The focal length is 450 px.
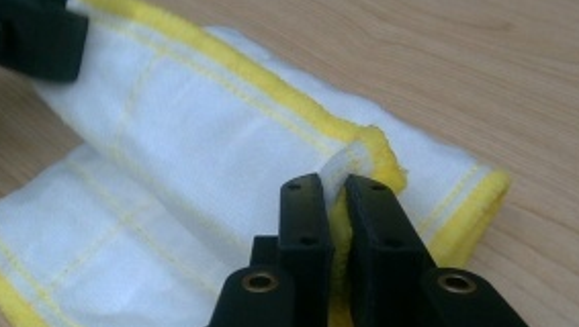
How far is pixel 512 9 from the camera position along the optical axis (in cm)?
23.4

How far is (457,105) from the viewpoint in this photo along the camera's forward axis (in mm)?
193

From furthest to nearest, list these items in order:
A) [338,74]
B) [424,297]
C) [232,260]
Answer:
[338,74] > [232,260] > [424,297]

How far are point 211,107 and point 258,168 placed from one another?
0.02 m

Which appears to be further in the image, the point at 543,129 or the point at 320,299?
the point at 543,129

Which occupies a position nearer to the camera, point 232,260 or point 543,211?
point 232,260

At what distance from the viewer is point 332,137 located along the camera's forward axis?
10.2 centimetres

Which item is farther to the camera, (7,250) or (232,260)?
(7,250)

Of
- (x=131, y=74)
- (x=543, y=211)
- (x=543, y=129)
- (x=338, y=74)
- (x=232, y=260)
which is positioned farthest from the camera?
(x=338, y=74)

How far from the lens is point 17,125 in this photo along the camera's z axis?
204mm

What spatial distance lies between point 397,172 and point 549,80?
0.14m

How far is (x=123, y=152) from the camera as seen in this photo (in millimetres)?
118

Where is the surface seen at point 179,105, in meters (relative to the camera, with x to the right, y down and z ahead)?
(-0.029, -0.015, 0.117)

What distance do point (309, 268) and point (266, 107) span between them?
5.0 cm

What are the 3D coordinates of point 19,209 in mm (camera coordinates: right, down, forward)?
(-87, 15, 142)

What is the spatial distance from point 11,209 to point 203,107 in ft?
0.26

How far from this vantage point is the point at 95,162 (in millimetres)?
155

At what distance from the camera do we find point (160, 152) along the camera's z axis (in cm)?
11.1

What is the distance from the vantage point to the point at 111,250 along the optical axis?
4.78 inches

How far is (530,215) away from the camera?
0.16 meters

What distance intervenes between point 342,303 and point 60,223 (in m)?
0.10

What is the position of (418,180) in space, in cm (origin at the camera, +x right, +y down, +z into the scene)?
(3.3, 0.4, 11.2)

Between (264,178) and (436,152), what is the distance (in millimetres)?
51
